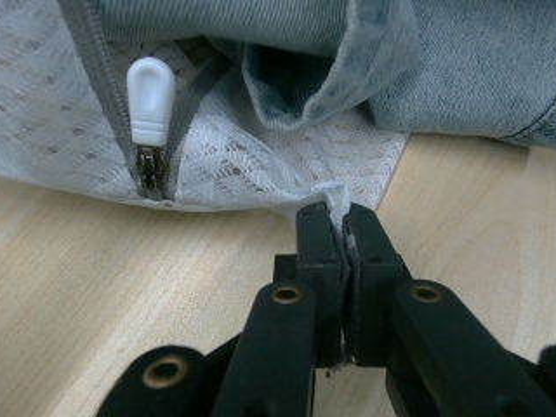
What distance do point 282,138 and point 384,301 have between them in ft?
0.176

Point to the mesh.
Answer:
(19, 105)

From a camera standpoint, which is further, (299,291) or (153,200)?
(153,200)

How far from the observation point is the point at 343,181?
10.1 centimetres

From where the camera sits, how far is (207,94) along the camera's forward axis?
101mm

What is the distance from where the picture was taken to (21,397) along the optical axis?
0.326ft

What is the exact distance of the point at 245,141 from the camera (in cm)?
9.3

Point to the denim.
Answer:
(490,59)

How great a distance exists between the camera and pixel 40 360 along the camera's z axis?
10.2cm

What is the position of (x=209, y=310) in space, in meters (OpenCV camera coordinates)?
(-0.018, 0.028, 0.103)

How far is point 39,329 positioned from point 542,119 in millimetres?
157

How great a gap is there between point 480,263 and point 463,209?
0.054 feet

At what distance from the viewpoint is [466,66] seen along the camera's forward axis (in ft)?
0.367

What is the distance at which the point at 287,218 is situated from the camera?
0.316 ft

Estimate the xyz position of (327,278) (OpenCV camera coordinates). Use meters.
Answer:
(0.010, 0.014, 0.073)

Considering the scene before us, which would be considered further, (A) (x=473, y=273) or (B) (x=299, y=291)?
(A) (x=473, y=273)

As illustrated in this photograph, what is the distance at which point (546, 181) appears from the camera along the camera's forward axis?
113 millimetres

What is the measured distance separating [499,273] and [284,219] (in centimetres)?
6.4
